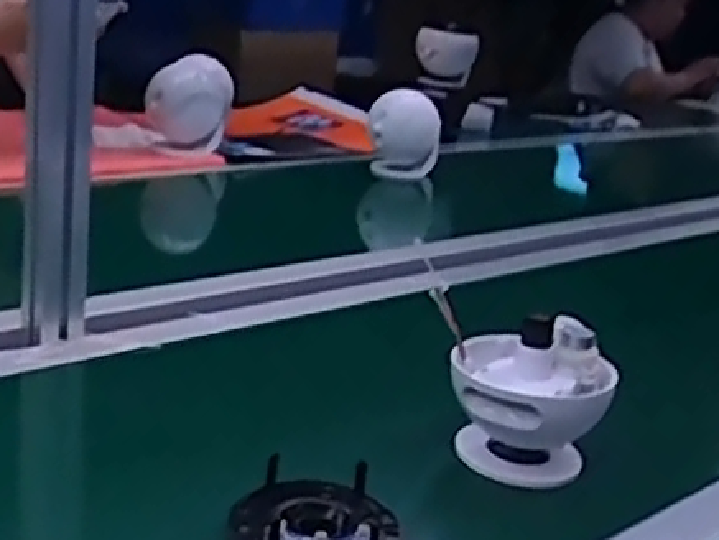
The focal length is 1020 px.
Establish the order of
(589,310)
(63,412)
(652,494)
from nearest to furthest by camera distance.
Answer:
(63,412)
(652,494)
(589,310)

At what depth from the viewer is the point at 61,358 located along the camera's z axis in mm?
817

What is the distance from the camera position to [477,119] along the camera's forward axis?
2.090 m

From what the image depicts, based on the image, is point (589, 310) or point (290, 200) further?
point (290, 200)

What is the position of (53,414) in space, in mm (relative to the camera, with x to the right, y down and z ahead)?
(-274, 129, 906)

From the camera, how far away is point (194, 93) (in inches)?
58.40

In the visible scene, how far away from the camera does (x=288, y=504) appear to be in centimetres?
62.3

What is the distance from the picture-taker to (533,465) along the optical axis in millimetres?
744

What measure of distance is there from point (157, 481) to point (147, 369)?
11.5 cm

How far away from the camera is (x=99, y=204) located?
158.6cm

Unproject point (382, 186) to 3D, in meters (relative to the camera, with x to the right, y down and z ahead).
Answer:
(0.037, -0.134, 1.644)

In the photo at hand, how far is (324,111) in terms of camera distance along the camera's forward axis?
196.3 centimetres

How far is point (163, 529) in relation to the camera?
3.084ft

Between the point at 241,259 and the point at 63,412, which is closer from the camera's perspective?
the point at 63,412

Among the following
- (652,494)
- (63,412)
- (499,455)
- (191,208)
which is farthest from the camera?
(191,208)

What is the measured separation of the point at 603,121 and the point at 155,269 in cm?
114.1

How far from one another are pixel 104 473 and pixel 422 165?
2.892ft

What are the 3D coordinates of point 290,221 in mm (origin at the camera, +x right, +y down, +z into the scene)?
(-111, -78, 1629)

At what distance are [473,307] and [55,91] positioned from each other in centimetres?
74.9

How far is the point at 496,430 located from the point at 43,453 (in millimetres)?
433

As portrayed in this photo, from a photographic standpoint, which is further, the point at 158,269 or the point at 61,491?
the point at 158,269

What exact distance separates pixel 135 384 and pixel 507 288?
0.607 metres

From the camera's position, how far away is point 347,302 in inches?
38.22
